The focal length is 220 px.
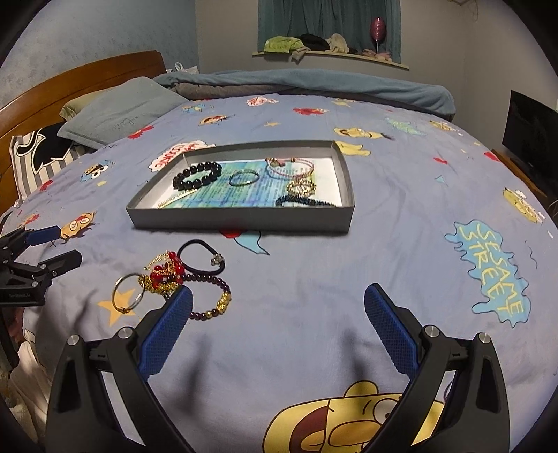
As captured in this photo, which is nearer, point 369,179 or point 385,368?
point 385,368

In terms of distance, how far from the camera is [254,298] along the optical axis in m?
0.17

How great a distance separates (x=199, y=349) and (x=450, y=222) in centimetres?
31.8

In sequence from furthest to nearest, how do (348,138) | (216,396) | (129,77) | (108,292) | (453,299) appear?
(129,77) > (348,138) > (108,292) > (453,299) > (216,396)

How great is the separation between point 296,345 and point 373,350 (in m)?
0.06

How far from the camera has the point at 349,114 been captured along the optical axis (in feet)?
2.09

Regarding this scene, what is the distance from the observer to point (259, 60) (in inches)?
68.15

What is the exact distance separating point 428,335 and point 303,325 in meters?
0.10

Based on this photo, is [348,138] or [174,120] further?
[174,120]

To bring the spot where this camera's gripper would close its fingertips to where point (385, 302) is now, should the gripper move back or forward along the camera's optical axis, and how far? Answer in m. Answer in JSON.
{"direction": "back", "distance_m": 0.043}

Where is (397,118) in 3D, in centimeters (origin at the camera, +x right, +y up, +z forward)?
(45.6, 41.5, 63.7)

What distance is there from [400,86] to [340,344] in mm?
1219

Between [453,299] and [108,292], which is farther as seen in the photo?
[108,292]

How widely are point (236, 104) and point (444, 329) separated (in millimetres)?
992

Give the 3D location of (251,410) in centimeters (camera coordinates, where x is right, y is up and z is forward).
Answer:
(-1.6, -12.1, 10.4)

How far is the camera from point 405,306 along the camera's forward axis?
0.15 meters

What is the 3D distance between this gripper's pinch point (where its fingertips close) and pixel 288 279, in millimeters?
54

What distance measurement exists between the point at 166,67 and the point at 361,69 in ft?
6.16

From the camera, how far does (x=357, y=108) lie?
72.6cm

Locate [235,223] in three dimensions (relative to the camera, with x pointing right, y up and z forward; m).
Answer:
(-0.045, 0.006, 0.232)

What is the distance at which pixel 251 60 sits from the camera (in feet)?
5.71

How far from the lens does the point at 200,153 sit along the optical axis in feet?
1.24

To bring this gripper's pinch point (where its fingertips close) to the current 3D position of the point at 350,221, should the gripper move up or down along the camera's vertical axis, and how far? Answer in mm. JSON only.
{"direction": "up", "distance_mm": 44}

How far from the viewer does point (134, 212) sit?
9.56 inches

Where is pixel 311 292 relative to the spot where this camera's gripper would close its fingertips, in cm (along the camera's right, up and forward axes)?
(2.8, -1.6, 4.0)

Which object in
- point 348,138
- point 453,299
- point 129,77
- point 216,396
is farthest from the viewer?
point 129,77

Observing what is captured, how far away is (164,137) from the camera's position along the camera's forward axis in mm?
573
